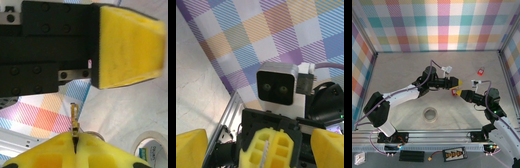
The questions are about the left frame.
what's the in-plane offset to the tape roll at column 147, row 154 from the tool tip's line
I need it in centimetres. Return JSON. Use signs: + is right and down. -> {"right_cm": 13.8, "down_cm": 21.3}
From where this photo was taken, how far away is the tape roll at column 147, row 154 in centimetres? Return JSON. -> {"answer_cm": 34.1}
